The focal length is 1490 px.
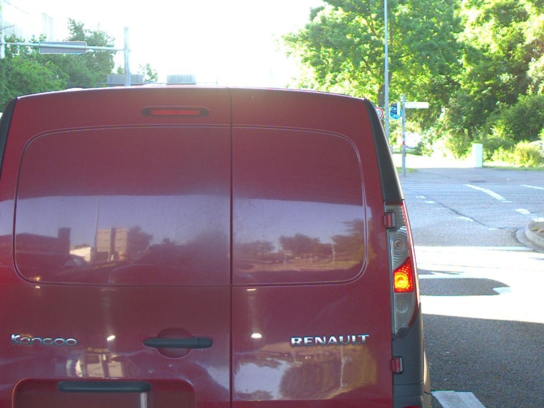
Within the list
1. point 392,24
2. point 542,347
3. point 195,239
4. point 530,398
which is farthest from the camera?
point 392,24

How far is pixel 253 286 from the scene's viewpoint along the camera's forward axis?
507 centimetres

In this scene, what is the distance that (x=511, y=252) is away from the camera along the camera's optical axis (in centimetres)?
2211

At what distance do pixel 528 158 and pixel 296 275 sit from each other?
226 ft

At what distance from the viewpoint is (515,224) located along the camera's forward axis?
2897cm

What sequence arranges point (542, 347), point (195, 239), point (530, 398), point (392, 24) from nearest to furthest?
point (195, 239)
point (530, 398)
point (542, 347)
point (392, 24)

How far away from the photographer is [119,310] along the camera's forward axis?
5.08 m

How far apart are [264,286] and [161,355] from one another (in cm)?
42

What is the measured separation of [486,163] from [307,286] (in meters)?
67.5

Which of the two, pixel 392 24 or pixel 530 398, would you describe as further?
pixel 392 24

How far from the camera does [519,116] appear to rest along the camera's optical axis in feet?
261

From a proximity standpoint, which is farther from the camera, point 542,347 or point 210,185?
point 542,347

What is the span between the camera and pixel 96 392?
16.7 ft

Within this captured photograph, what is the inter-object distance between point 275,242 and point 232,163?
31 cm

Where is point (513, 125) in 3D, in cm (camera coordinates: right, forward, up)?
(1287, 7913, 412)

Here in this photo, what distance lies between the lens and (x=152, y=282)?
200 inches

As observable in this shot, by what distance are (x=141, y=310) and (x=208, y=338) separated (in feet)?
0.82

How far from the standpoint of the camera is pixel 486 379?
10.1 meters

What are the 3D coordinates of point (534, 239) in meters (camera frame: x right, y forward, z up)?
(4.43, 25.17, -0.59)

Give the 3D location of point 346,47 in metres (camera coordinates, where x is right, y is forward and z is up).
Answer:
(3.88, 77.55, 8.10)

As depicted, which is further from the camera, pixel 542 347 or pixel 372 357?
pixel 542 347

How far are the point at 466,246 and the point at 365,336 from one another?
18033 millimetres

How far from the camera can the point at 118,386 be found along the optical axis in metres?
5.12
